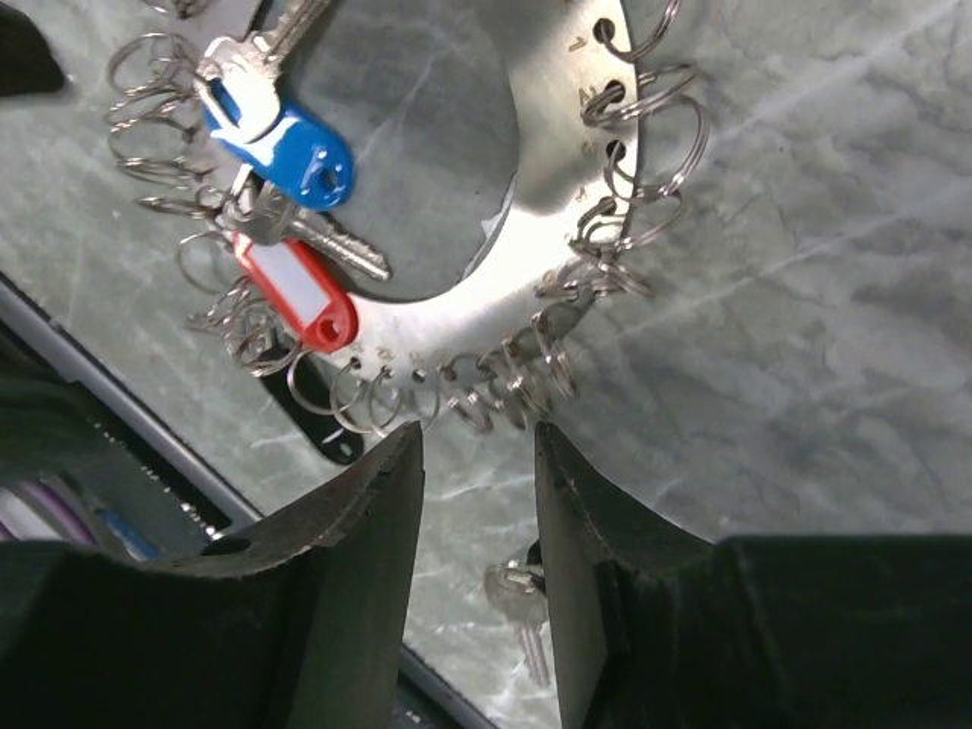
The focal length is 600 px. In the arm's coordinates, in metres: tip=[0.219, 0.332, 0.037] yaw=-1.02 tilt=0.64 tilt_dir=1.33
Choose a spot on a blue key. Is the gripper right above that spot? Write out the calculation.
Blue key: at (301, 155)
Going straight down, the gripper lands at: (515, 398)
Gap right in the image ≈ -0.061 m
Gap up in the image ≈ 0.062 m
Image right, in the arm's axes = (cos(yaw), sin(yaw)) = (cos(-1.02), sin(-1.02)) = (0.523, -0.852)
Image up, in the arm's axes = (-sin(yaw), cos(yaw)) = (0.852, 0.523)
Move = gap right × image right + gap up × image up = -0.061 × (0.523, -0.852) + 0.062 × (0.852, 0.523) = (0.021, 0.084) m
New position = tip + move = (0.219, 0.332) + (0.021, 0.084) = (0.240, 0.416) m
Distance to move = √(0.021² + 0.084²) = 0.087 m
Lined up (within 0.02 m)? 0.087 ≥ 0.02, so no
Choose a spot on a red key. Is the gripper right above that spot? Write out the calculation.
Red key: at (284, 269)
Going straight down, the gripper lands at: (515, 398)
Gap right in the image ≈ -0.072 m
Gap up in the image ≈ 0.029 m
Image right, in the arm's axes = (cos(yaw), sin(yaw)) = (cos(-1.02), sin(-1.02)) = (0.523, -0.852)
Image up, in the arm's axes = (-sin(yaw), cos(yaw)) = (0.852, 0.523)
Move = gap right × image right + gap up × image up = -0.072 × (0.523, -0.852) + 0.029 × (0.852, 0.523) = (-0.013, 0.077) m
New position = tip + move = (0.219, 0.332) + (-0.013, 0.077) = (0.206, 0.409) m
Distance to move = √((-0.013)² + 0.077²) = 0.078 m
Lined up (within 0.02 m)? 0.078 ≥ 0.02, so no
